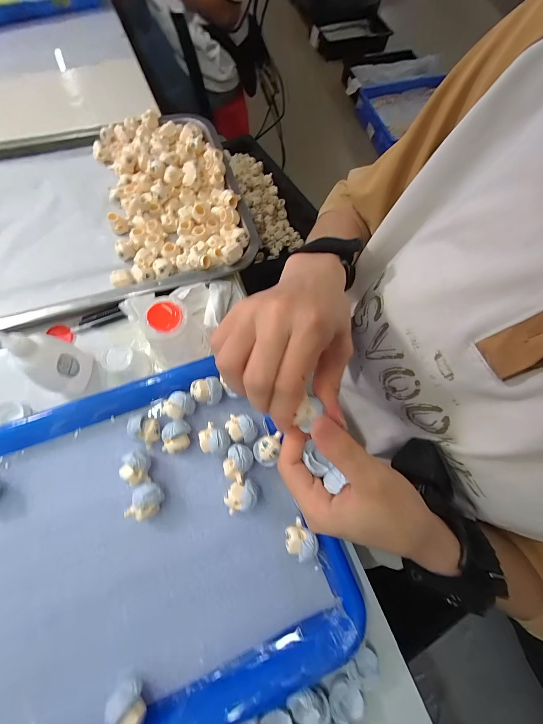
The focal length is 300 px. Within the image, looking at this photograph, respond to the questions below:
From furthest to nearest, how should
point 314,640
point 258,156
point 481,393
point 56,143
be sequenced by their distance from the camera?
point 258,156 → point 56,143 → point 314,640 → point 481,393

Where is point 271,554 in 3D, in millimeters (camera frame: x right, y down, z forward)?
(0, 157, 241)

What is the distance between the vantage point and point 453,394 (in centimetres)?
20.5

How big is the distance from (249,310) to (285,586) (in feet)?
0.714

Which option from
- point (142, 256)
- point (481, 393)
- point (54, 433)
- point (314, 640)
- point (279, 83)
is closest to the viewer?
point (481, 393)

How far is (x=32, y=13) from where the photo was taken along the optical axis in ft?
1.502

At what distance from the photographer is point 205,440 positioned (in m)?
0.251

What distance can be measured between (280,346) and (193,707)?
251mm

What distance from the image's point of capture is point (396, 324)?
8.98 inches

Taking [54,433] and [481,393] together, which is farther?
[54,433]

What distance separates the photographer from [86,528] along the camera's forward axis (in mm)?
242

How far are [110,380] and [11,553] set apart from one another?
15.3cm

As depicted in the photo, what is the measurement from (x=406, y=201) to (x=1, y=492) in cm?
40.8

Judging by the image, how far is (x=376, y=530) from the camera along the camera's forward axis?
0.174m

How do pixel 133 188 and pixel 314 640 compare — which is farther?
pixel 133 188

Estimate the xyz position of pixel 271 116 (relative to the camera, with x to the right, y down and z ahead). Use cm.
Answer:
(0.1, -77.0, 92.6)

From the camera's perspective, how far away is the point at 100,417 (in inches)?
10.54

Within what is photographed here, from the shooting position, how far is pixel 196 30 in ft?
2.296

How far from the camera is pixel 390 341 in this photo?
236mm

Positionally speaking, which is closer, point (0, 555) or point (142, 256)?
point (0, 555)

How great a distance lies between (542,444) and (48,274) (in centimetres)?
44.8

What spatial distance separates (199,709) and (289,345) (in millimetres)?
251

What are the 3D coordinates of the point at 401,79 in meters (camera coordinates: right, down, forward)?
(0.667, -1.447, 1.515)
